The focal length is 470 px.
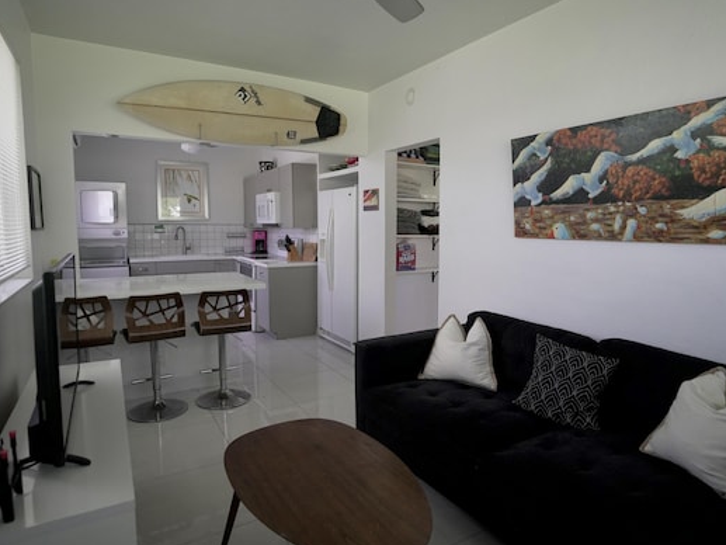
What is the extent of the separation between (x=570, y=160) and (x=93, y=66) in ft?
11.4

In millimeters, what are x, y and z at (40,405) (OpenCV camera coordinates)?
(-960, 395, 1442)

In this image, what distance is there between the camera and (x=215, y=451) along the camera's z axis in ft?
9.72

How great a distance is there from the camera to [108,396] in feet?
7.10

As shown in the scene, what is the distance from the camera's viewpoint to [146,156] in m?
6.87

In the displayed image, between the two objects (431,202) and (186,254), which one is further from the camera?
(186,254)

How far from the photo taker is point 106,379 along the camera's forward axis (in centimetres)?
240

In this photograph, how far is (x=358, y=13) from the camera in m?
2.95

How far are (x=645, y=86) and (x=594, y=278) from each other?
1.04m

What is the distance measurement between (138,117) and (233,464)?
2975 mm

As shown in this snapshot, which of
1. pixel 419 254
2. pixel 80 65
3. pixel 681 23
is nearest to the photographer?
pixel 681 23

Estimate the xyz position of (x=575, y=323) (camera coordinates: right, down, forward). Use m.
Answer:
(1.27, 0.31, 2.77)

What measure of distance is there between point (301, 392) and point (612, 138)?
115 inches

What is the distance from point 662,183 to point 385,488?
1.93m

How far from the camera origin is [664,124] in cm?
224

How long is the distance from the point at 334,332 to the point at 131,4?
3.56 meters

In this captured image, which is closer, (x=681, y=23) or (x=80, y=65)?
(x=681, y=23)

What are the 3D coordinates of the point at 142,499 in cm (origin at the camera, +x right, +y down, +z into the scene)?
(-112, 115, 245)

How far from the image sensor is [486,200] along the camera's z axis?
131 inches

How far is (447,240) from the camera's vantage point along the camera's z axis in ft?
12.1

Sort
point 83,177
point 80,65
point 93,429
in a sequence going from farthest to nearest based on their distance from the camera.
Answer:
point 83,177, point 80,65, point 93,429

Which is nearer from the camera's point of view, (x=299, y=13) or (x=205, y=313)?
(x=299, y=13)

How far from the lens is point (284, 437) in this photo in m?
2.13
